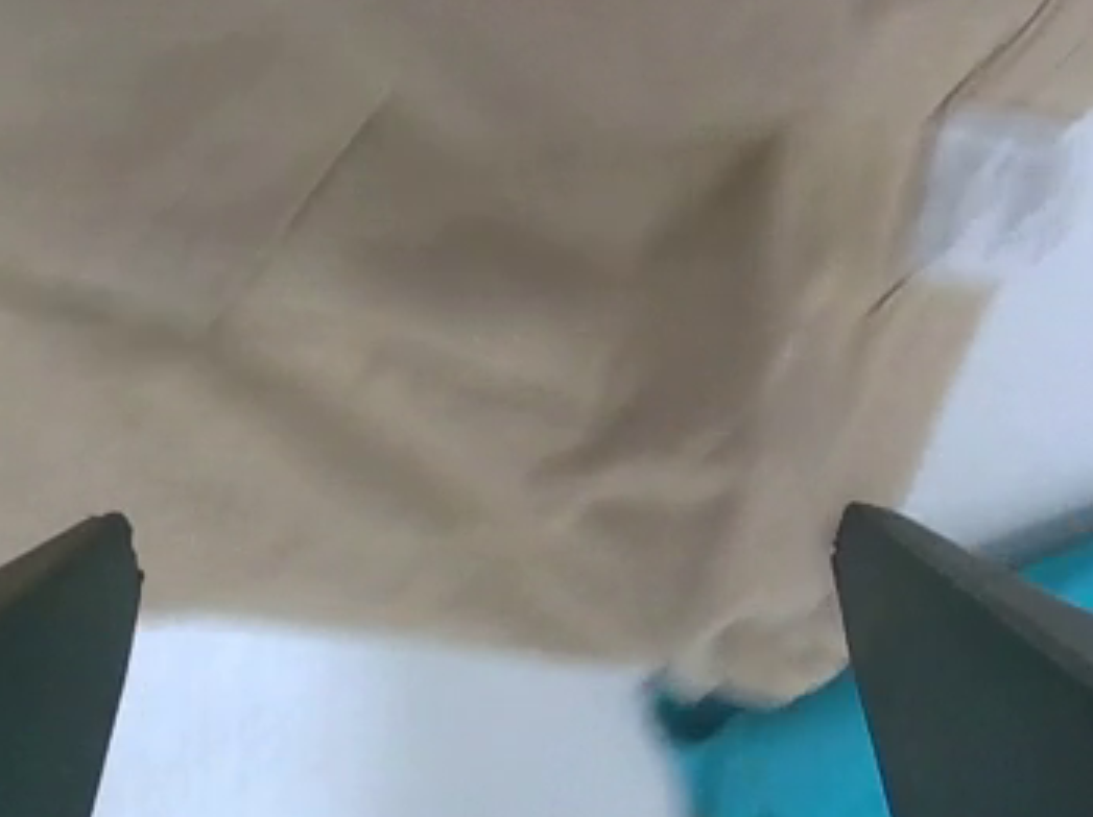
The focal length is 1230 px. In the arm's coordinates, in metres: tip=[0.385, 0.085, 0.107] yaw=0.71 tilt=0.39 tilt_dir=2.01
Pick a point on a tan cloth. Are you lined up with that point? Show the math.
Tan cloth: at (361, 161)
Going straight down, the gripper lands at: (431, 233)
Offset right in the picture ≈ -0.012 m
Offset up in the picture ≈ 0.015 m
Picture right, in the arm's axes = (cos(yaw), sin(yaw)) = (cos(0.71), sin(0.71)) = (0.758, 0.652)
Picture up, in the arm's axes = (-sin(yaw), cos(yaw)) = (-0.652, 0.758)
Move = offset right · picture right + offset up · picture up = -0.012 · (0.758, 0.652) + 0.015 · (-0.652, 0.758) = (-0.019, 0.004) m
New position = tip + move = (0.385, 0.085) + (-0.019, 0.004) = (0.366, 0.089) m
Length of the move = √((-0.019)² + 0.004²) = 0.019 m
Lined up (within 0.02 m)? 0.019 < 0.02, so yes
